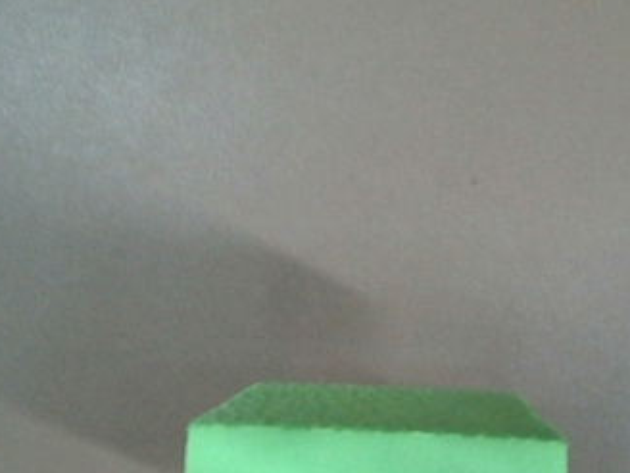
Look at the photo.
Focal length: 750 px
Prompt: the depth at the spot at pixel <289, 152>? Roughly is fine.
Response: Depth: 9 in.

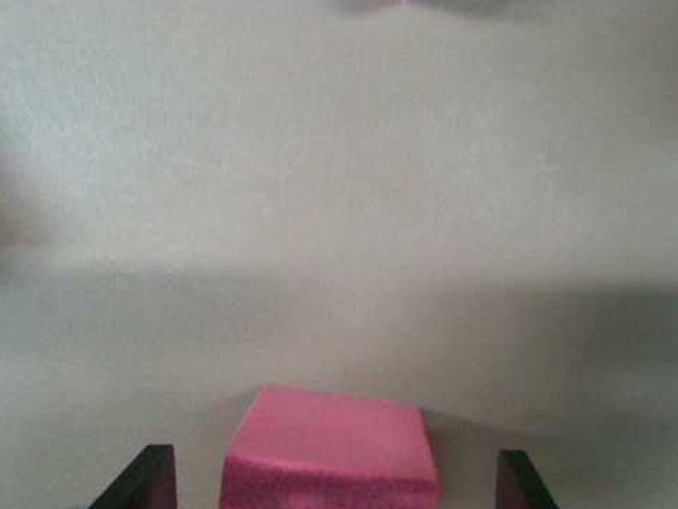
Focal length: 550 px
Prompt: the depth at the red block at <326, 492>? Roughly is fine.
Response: Depth: 6 in.

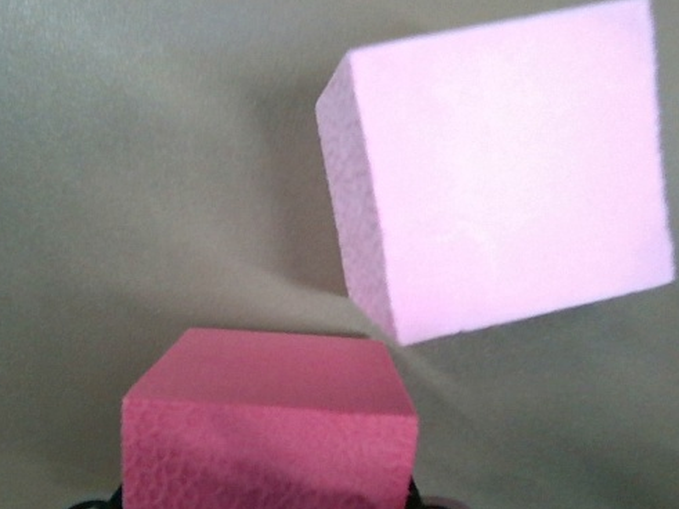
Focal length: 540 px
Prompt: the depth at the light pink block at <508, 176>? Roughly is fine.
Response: Depth: 4 in.

